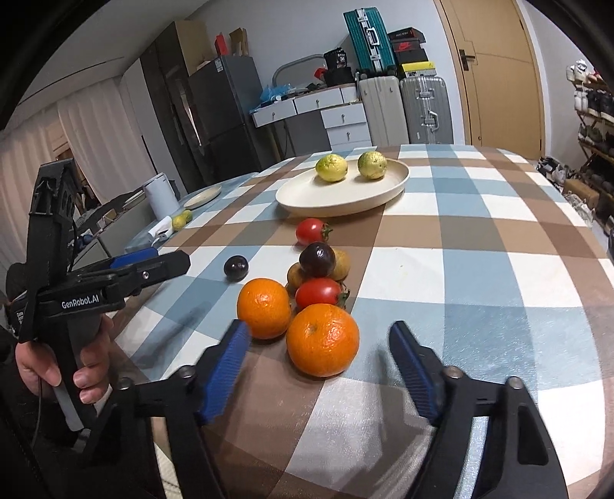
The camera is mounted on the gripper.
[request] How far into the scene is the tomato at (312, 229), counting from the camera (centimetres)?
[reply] about 23 centimetres
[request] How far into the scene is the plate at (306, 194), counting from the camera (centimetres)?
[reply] about 36 centimetres
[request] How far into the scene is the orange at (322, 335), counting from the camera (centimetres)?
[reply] about 11 centimetres
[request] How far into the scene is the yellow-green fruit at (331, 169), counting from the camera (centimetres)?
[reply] about 35 centimetres
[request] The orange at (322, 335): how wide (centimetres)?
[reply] about 4 centimetres
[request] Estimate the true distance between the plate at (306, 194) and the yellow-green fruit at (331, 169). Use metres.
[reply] about 0.06 metres
